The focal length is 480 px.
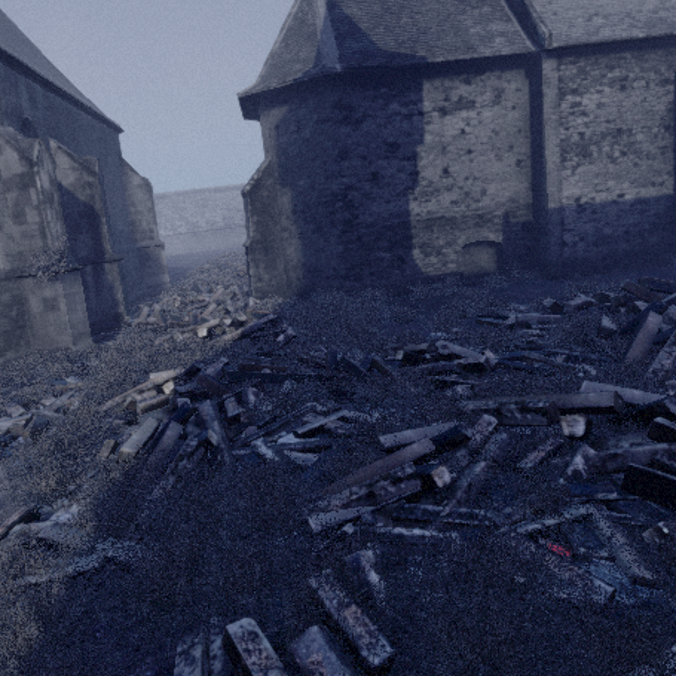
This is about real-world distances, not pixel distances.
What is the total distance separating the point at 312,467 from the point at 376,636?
2.43 metres

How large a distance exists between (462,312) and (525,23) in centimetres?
976

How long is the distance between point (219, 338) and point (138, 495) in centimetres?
687

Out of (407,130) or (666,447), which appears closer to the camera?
(666,447)

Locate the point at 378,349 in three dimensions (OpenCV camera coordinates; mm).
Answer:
(707, 169, 9198)

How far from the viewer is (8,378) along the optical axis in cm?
982

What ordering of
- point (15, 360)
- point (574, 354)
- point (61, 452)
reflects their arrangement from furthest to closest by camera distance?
point (15, 360) → point (574, 354) → point (61, 452)

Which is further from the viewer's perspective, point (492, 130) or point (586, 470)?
point (492, 130)

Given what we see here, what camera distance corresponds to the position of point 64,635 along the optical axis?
314 centimetres

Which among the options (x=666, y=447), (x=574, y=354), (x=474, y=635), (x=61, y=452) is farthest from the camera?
(x=574, y=354)

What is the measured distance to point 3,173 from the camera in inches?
402

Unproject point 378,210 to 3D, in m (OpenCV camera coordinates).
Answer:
(1.21, -4.13, 14.97)

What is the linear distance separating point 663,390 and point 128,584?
6.37 m

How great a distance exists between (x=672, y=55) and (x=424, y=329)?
12.0 metres

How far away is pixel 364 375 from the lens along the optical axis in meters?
7.58

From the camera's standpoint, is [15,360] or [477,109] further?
[477,109]

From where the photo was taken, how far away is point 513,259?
16.2 m

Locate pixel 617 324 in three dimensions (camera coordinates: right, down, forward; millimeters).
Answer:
(4666, -298, 8600)

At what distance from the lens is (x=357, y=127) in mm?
14241

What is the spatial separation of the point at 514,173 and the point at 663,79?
16.2 ft

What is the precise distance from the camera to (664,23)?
14158 millimetres

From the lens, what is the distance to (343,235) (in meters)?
15.2

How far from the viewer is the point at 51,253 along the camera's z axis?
1022 centimetres
